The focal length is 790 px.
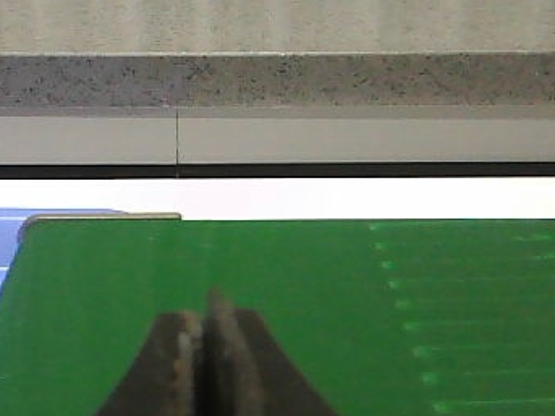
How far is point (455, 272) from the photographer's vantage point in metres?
0.352

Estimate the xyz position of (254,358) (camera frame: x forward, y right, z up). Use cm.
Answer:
(10.0, -0.3, -1.9)

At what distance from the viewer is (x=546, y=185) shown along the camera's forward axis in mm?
569

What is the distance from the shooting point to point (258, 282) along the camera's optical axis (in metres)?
0.340

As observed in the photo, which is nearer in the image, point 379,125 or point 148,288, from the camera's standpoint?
point 148,288

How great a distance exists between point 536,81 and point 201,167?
23.7 cm

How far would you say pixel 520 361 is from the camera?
0.301 metres

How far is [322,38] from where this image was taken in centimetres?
56.2

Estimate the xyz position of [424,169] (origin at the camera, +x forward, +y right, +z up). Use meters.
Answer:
(0.586, 0.106, 0.028)

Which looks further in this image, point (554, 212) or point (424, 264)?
point (554, 212)

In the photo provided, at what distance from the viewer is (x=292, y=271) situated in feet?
1.142

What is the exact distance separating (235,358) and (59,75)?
1.526 feet

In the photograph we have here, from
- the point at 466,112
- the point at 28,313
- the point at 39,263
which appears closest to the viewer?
the point at 28,313

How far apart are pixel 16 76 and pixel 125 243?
22.6 cm

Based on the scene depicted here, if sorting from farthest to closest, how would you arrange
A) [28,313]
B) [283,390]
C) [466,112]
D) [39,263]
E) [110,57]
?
[466,112] > [110,57] > [39,263] > [28,313] > [283,390]

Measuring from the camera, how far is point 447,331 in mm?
315

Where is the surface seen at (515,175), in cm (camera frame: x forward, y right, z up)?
(58.9, 16.9, 2.4)

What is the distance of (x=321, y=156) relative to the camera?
1.906 feet

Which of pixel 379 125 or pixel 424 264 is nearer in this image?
pixel 424 264

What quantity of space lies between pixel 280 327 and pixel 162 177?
288 millimetres

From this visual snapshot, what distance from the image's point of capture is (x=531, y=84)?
55.7cm

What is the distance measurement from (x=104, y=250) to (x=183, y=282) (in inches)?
1.76

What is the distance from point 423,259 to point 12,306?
0.584 feet
